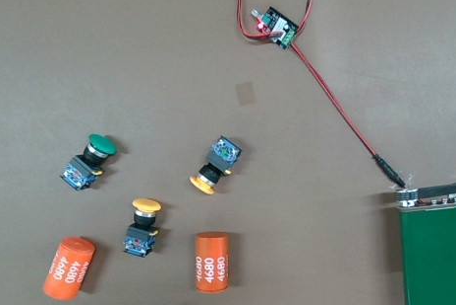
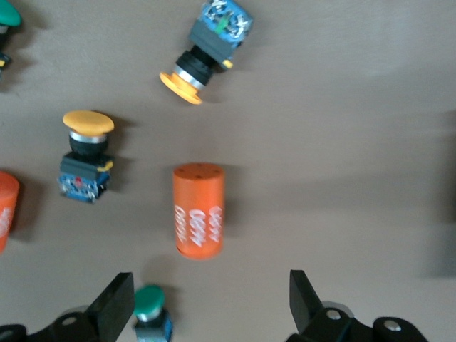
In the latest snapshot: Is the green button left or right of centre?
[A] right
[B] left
B
